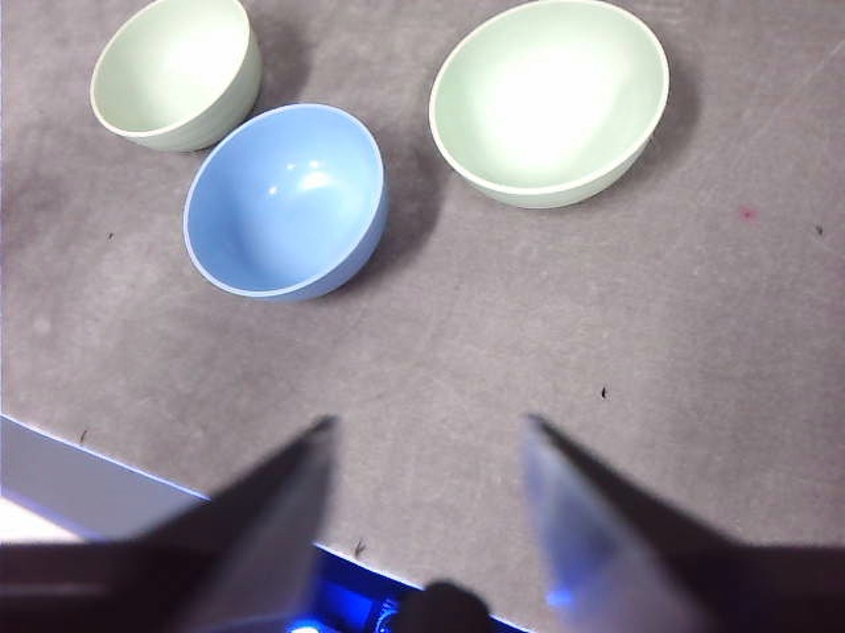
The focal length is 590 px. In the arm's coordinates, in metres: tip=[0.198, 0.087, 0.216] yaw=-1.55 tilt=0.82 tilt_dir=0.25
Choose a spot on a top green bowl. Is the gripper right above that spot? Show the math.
Top green bowl: at (547, 104)
Spot straight below the gripper: (522, 520)
Offset right in the picture ≈ 0.032 m
Offset up in the picture ≈ 0.260 m
Picture right, in the arm's axes = (cos(yaw), sin(yaw)) = (cos(-1.55), sin(-1.55)) = (0.021, -1.000)
Picture up, in the arm's axes = (-sin(yaw), cos(yaw)) = (1.000, 0.021)
Move = offset right × picture right + offset up × picture up = 0.032 × (0.021, -1.000) + 0.260 × (1.000, 0.021) = (0.261, -0.027) m
Target = tip + move = (0.198, 0.087) + (0.261, -0.027) = (0.459, 0.060) m
Distance to move = √(0.261² + (-0.027)²) = 0.262 m
Lined up (within 0.02 m)? 0.262 ≥ 0.02, so no
